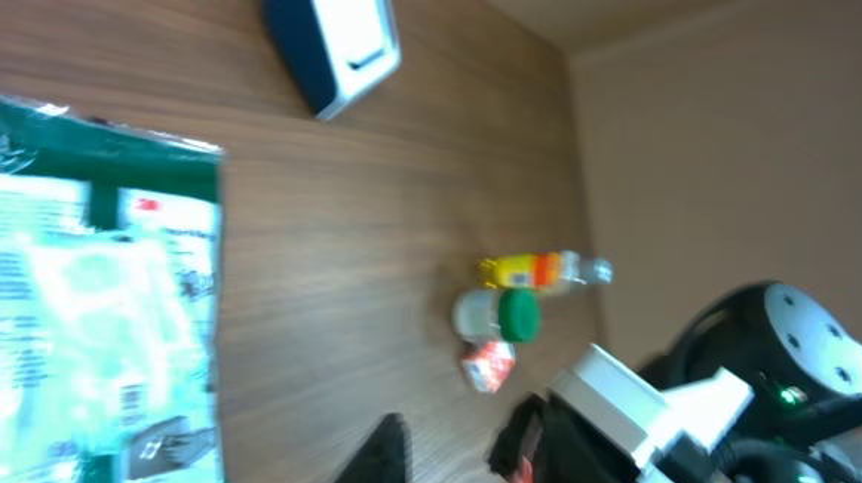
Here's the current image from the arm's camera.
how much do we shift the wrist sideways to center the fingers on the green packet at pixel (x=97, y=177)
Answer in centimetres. 22.6 centimetres to the left.
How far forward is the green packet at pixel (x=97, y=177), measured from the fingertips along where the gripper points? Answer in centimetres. 20.7 centimetres.
